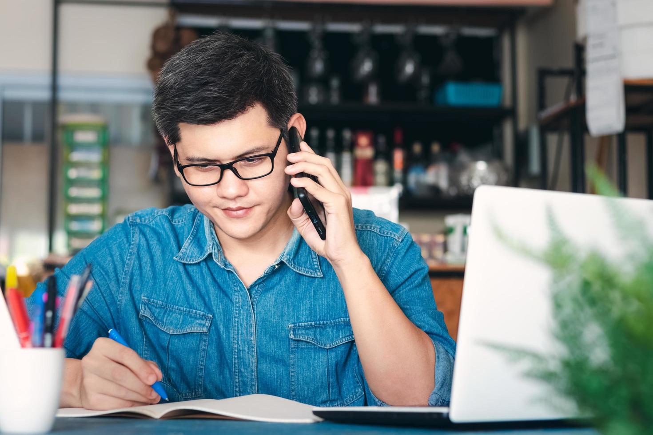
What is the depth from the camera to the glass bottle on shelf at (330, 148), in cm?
340.6
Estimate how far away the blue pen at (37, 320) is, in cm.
61.1
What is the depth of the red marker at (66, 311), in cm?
61.9
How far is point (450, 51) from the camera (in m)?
3.234
